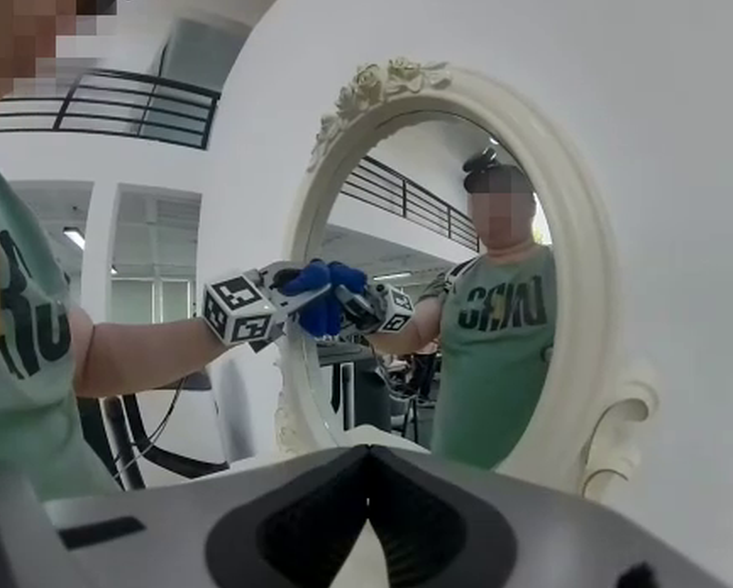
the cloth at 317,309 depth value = 0.436 m
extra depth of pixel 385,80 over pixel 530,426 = 0.134 m
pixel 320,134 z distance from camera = 0.415 m
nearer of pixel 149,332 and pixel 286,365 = Pixel 149,332
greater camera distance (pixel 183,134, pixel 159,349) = Pixel 183,134
